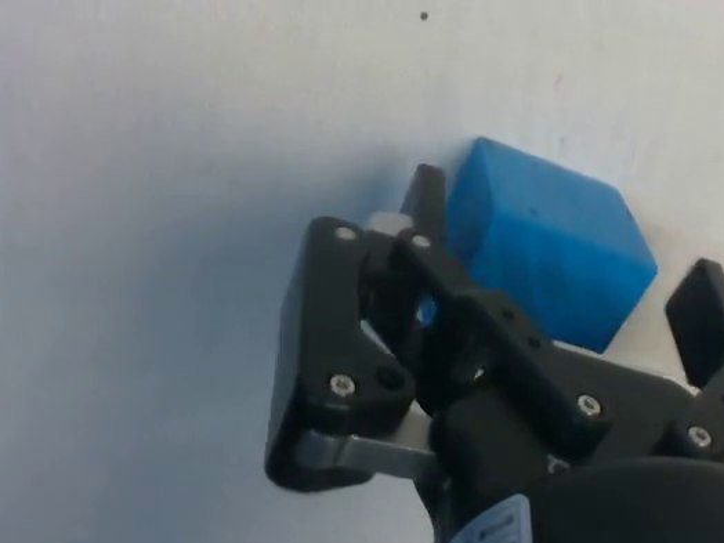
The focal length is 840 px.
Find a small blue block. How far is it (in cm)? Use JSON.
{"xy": [539, 231], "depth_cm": 21.9}
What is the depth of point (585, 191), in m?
0.252
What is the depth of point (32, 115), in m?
0.246
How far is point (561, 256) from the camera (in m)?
0.223
